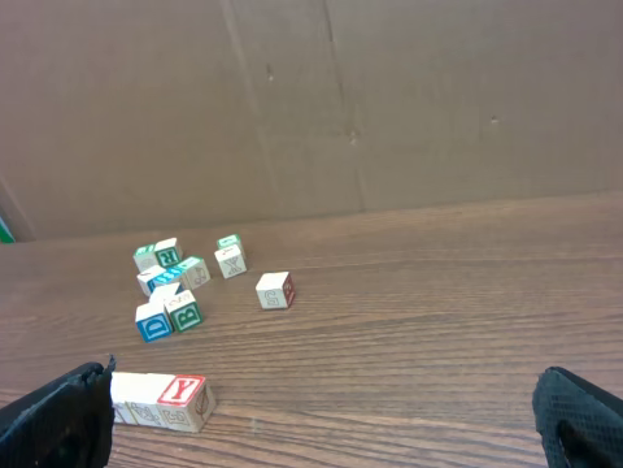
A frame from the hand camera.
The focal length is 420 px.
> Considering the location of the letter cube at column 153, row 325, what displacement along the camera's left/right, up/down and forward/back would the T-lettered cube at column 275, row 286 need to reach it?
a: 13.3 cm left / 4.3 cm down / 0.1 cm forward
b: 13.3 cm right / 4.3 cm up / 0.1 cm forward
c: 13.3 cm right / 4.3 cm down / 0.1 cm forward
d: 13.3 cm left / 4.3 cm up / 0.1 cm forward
a
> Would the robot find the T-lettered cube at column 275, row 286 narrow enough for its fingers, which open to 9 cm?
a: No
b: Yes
b
